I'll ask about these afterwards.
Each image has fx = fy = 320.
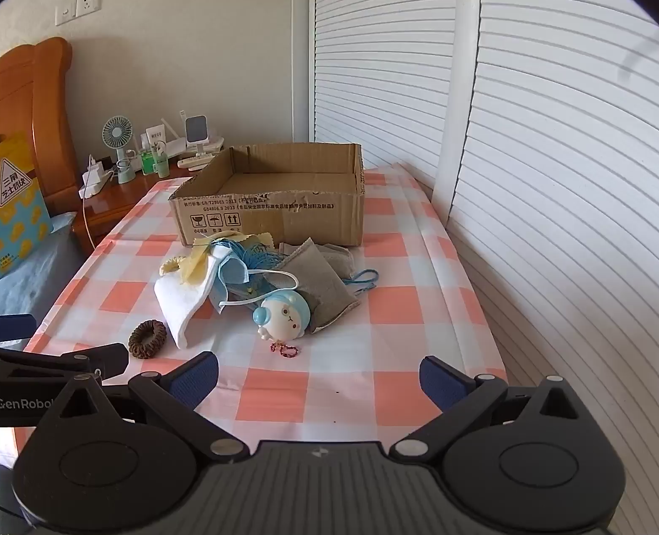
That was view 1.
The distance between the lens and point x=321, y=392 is 9.4 inches.
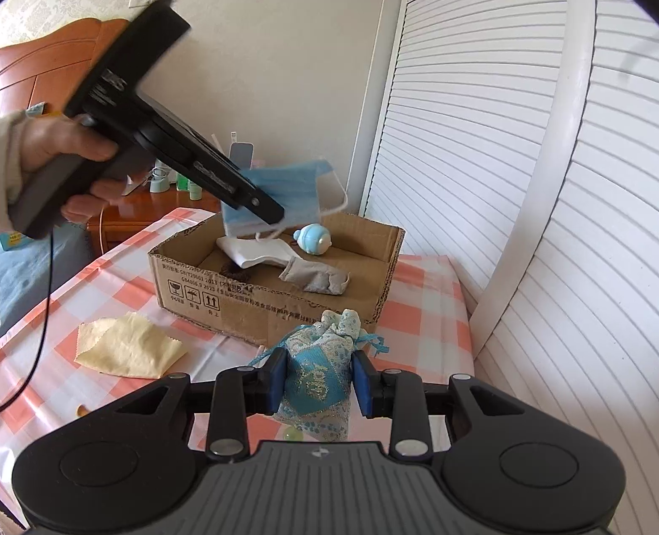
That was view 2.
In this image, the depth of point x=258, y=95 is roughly 34.4 inches.
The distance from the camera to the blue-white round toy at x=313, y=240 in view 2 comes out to 17.3 inches.
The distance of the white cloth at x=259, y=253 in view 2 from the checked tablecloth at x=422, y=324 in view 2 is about 8.9 inches.
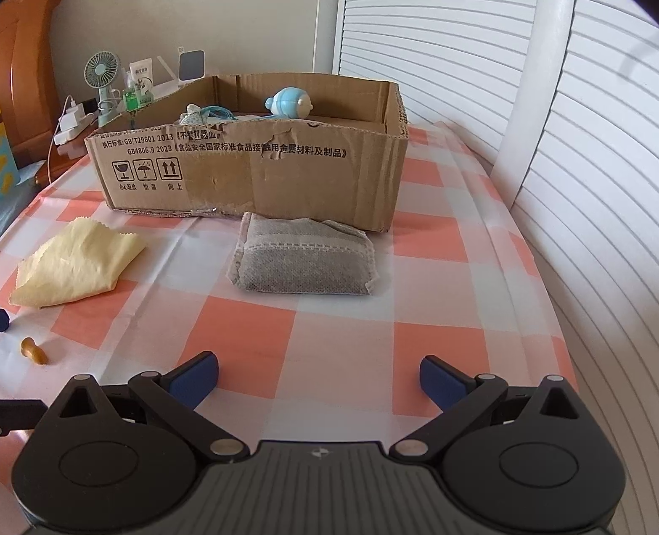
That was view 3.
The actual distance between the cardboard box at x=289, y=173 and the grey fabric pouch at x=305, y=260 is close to 2.3 inches.
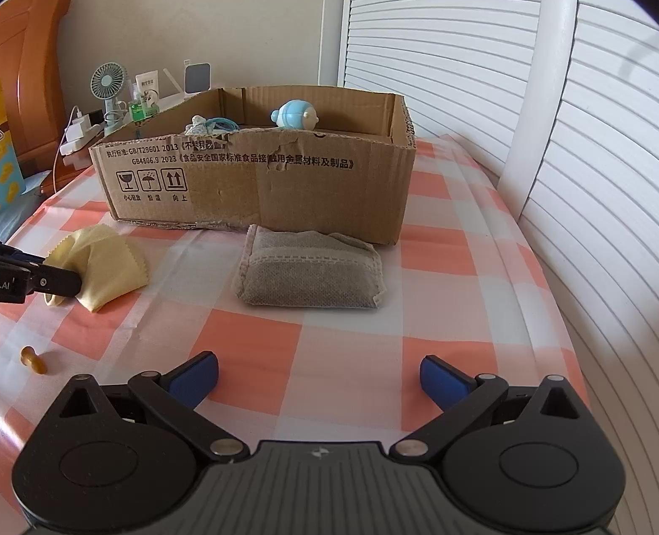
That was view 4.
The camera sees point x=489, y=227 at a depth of 9.8 inches.
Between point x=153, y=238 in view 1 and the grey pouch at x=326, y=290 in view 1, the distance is 11.8 inches.
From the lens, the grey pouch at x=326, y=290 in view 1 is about 11.7 inches away.
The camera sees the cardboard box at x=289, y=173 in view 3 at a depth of 7.5 inches.
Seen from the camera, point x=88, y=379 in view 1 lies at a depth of 2.9 inches.
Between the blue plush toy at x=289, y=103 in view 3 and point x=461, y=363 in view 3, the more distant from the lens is the blue plush toy at x=289, y=103 in view 3.
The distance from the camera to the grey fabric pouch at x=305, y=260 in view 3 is 7.2 inches.
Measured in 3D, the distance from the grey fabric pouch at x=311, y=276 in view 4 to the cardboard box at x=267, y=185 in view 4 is 2.6 inches.
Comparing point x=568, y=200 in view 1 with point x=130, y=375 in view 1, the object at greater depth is point x=568, y=200 in view 1.
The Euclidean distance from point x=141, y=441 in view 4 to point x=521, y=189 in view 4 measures 15.1 inches.
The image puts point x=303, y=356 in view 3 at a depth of 6.0 inches.
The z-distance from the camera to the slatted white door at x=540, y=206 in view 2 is 11.7 inches.
